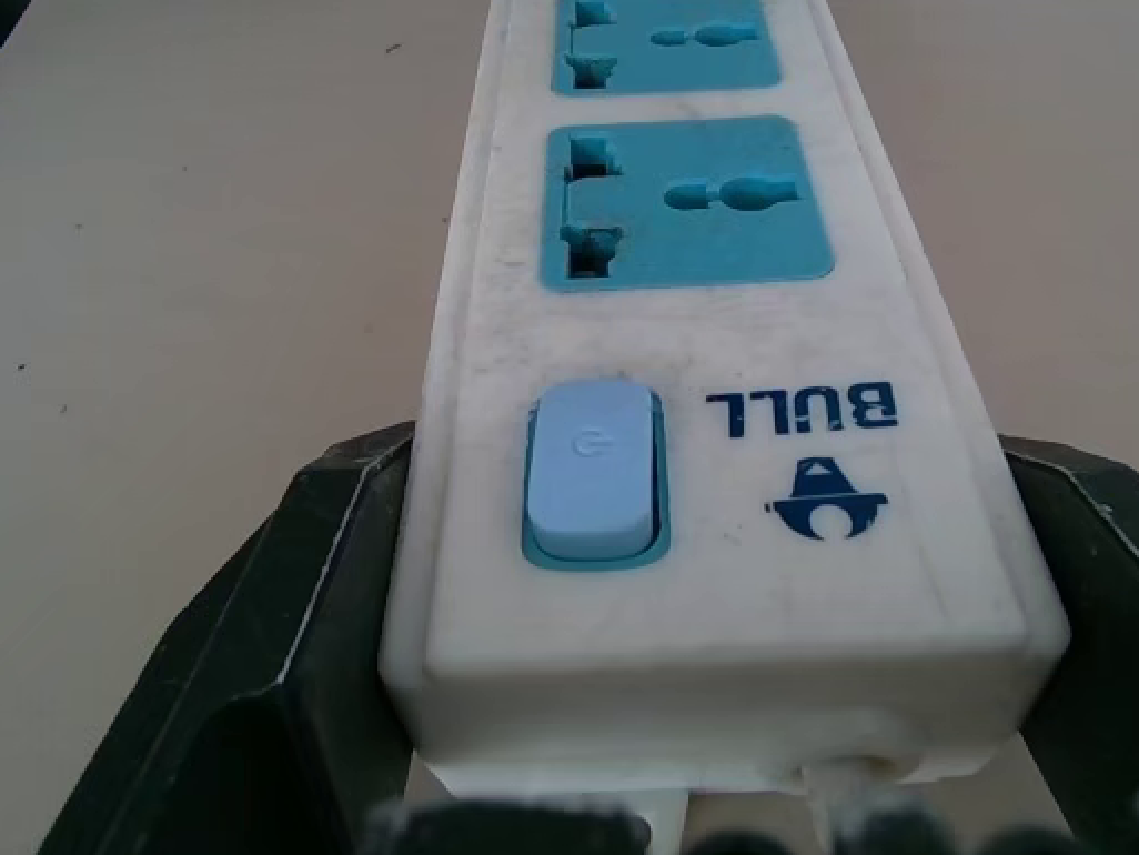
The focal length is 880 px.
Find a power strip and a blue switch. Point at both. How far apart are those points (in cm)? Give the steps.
Power strip: pixel (716, 547), depth ≈ 7.5 cm
Blue switch: pixel (598, 434), depth ≈ 7.8 cm
Offset in the image plane ≈ 1.4 cm
Depth offset = 7.8 - 7.5 = 0.3 cm
Distance = sqrt(offset in the image plane^2 + depth offset^2) = sqrt(1.4^2 + 0.3^2) = 1.4 cm
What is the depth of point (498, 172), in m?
0.11
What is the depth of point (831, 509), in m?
0.08
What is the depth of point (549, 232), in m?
0.10
